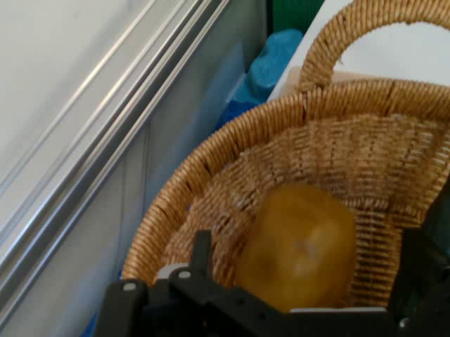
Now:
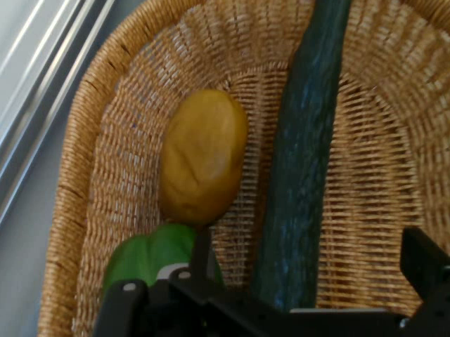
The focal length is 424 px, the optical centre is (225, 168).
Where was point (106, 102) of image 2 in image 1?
[174, 229]
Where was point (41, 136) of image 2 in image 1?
[73, 214]
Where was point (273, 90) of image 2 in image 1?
[365, 234]
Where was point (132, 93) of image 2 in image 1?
[202, 215]
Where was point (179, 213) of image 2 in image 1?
out of view
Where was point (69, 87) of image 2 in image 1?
[115, 161]
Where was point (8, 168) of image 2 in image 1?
[31, 250]
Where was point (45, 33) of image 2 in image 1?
[101, 102]
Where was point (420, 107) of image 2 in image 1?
out of view
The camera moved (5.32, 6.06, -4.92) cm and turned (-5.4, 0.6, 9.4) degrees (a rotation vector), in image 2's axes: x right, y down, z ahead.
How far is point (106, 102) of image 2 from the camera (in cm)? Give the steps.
Same point in image 1: (174, 229)
Lens distortion: small
Corrected for the turn = (174, 229) rotated by (5.4, -0.6, -9.4) degrees = (177, 197)
Shift in y = 197 − 102 = 95 px
Pixels from centre = 197 − 168 = 29 px
Depth = (focal length × move down − pixels from centre × move ahead) ÷ shift = (424 × 6.06 − 29 × (-4.92)) ÷ 95 = (2569.44 − (-142.68)) ÷ 95 = 2712.12 ÷ 95 = 28.5 cm
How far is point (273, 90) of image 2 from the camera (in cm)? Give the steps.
Same point in image 1: (365, 234)
Lens distortion: small
Corrected for the turn = (365, 234) rotated by (5.4, -0.6, -9.4) degrees = (365, 171)
Shift in x = 365 − 273 = 92 px
Pixels from centre = 365 − 225 = 140 px
Depth = (focal length × move right − pixels from centre × move ahead) ÷ shift = (424 × 5.32 − 140 × (-4.92)) ÷ 92 = (2255.68 − (-688.8)) ÷ 92 = 2944.48 ÷ 92 = 32.0 cm
